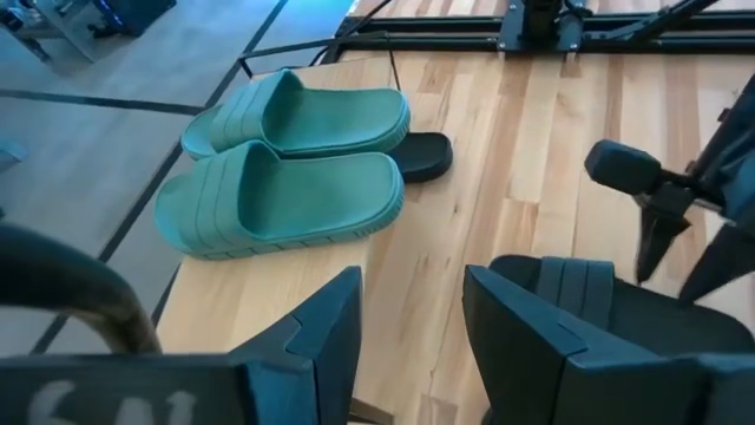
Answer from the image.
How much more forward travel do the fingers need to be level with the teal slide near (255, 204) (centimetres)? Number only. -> 24.4
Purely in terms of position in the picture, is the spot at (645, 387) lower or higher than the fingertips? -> lower
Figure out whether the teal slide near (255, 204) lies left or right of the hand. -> left
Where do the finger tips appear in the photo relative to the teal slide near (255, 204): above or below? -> below
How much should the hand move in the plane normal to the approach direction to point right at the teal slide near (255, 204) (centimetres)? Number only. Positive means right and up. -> -12.8, -5.7
